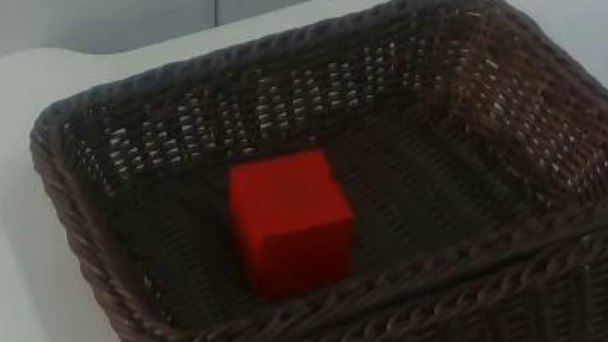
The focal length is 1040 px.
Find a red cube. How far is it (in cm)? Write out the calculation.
Pixel: (292, 211)
Endpoints: (238, 236), (352, 210)
Size in pixels = sqrt((352 - 238)^2 + (236 - 210)^2) = 117 px
Real size ≈ 5.7 cm
Distance from the camera = focal length * real size / size in pixels = 1040 * 5.7 / 117 = 50.7 cm
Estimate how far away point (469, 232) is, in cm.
56.5
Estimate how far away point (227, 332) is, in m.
0.461
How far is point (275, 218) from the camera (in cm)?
50.8
